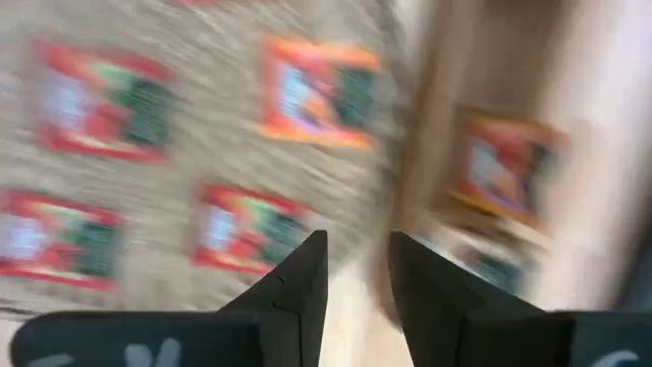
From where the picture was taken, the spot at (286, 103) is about 0.223 m away.
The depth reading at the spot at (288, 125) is 0.228 m.
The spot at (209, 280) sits 0.254 m from the camera.
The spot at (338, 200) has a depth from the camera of 0.255 m.
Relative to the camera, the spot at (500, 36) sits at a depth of 0.237 m.
